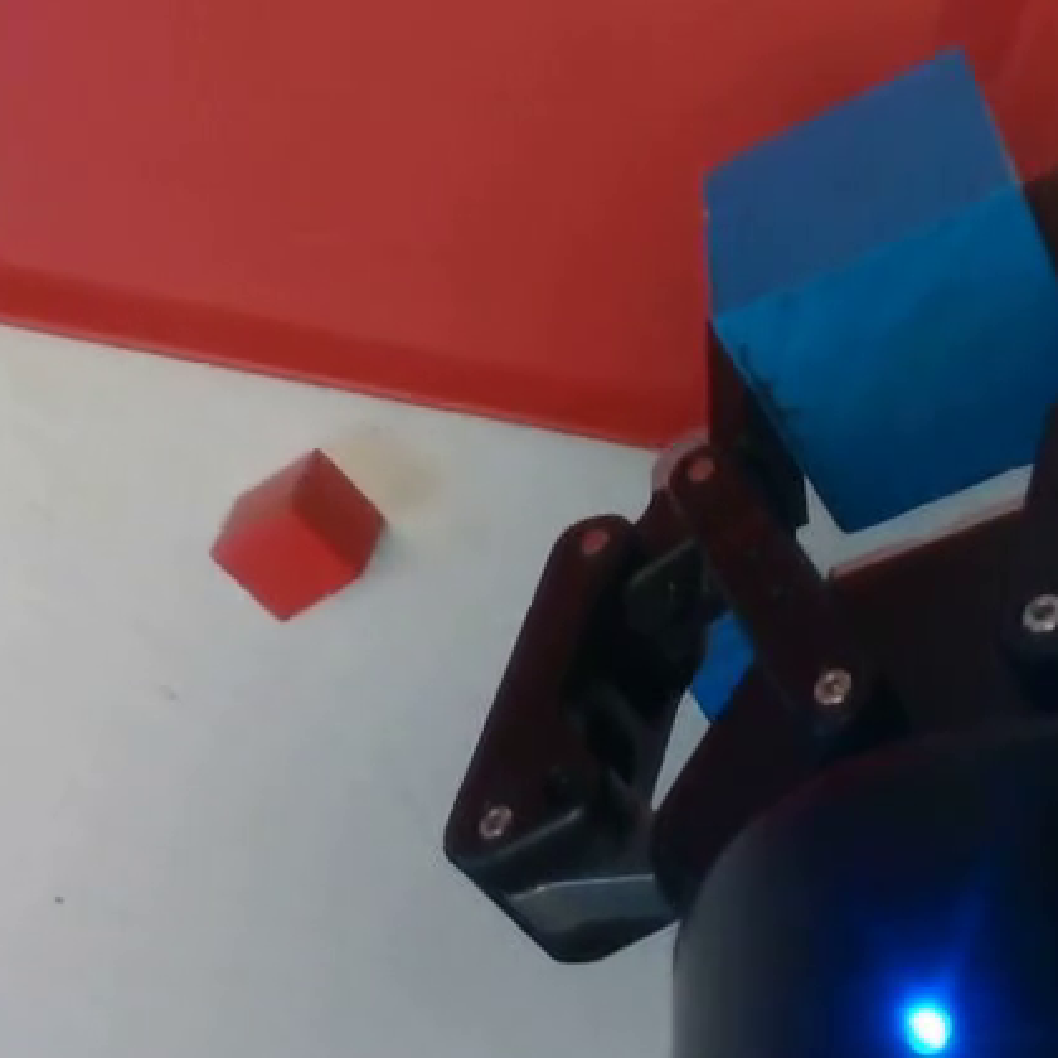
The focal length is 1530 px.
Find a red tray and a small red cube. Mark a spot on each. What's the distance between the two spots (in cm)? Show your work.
Red tray: at (353, 132), depth ≈ 36.2 cm
Small red cube: at (298, 535), depth ≈ 40.1 cm
Gap across the image ≈ 9.8 cm
Depth gap = 40.1 - 36.2 = 3.9 cm
Straight-line distance = √(gap across the image² + depth gap²) = √(9.8² + 3.9²) = 10.5 cm
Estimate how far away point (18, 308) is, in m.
0.388
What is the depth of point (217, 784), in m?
0.497
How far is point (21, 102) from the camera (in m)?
0.360
